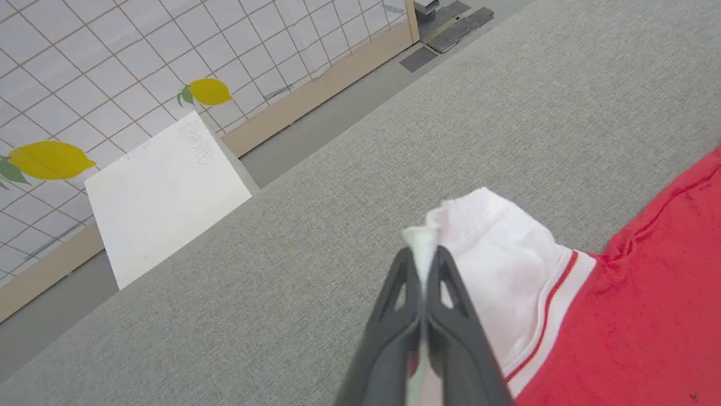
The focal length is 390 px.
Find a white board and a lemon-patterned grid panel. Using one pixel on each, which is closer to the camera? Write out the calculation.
White board: at (165, 196), depth ~ 60.9 cm
Lemon-patterned grid panel: at (55, 76), depth ~ 53.1 cm
Compare the depths: 53.1 < 60.9
Closer: lemon-patterned grid panel
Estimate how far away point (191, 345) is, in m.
0.239
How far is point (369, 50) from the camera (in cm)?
82.7
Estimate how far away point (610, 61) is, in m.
0.285
